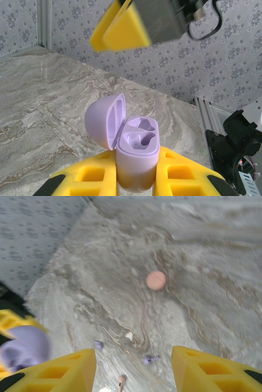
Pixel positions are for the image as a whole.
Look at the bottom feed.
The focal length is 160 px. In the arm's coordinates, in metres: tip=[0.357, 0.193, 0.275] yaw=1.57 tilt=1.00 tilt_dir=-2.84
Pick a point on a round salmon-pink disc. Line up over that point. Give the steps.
Round salmon-pink disc: at (155, 281)
Going straight down, the gripper lands at: (192, 370)
Error right in the picture ~ -0.044 m
Error up in the picture ~ 0.198 m
Picture right, in the arm's axes = (cos(yaw), sin(yaw)) = (cos(1.57), sin(1.57)) = (0.001, 1.000)
Picture up, in the arm's axes = (-sin(yaw), cos(yaw)) = (-1.000, 0.001)
Move = error right * picture right + error up * picture up = -0.044 * (0.001, 1.000) + 0.198 * (-1.000, 0.001) = (-0.198, -0.044) m
Goal = tip + move = (0.357, 0.193) + (-0.198, -0.044) = (0.159, 0.149) m
Length of the move = sqrt((-0.198)**2 + (-0.044)**2) = 0.203 m
Lined up to begin with (within 0.02 m)? 0.203 >= 0.02, so no
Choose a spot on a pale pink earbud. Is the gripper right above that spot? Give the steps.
Pale pink earbud: at (122, 379)
Going straight down, the gripper lands at: (192, 370)
Error right in the picture ~ -0.149 m
Error up in the picture ~ -0.013 m
Picture right, in the arm's axes = (cos(yaw), sin(yaw)) = (cos(1.57), sin(1.57)) = (0.001, 1.000)
Picture up, in the arm's axes = (-sin(yaw), cos(yaw)) = (-1.000, 0.001)
Move = error right * picture right + error up * picture up = -0.149 * (0.001, 1.000) + (-0.013) * (-1.000, 0.001) = (0.013, -0.149) m
Goal = tip + move = (0.357, 0.193) + (0.013, -0.149) = (0.370, 0.044) m
Length of the move = sqrt(0.013**2 + (-0.149)**2) = 0.150 m
Lined up (within 0.02 m)? 0.150 >= 0.02, so no
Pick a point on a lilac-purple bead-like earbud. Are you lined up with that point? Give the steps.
Lilac-purple bead-like earbud: at (98, 344)
Going straight down, the gripper lands at: (192, 370)
Error right in the picture ~ -0.213 m
Error up in the picture ~ 0.067 m
Picture right, in the arm's axes = (cos(yaw), sin(yaw)) = (cos(1.57), sin(1.57)) = (0.001, 1.000)
Picture up, in the arm's axes = (-sin(yaw), cos(yaw)) = (-1.000, 0.001)
Move = error right * picture right + error up * picture up = -0.213 * (0.001, 1.000) + 0.067 * (-1.000, 0.001) = (-0.067, -0.213) m
Goal = tip + move = (0.357, 0.193) + (-0.067, -0.213) = (0.290, -0.020) m
Length of the move = sqrt((-0.067)**2 + (-0.213)**2) = 0.223 m
Lined up (within 0.02 m)? 0.223 >= 0.02, so no
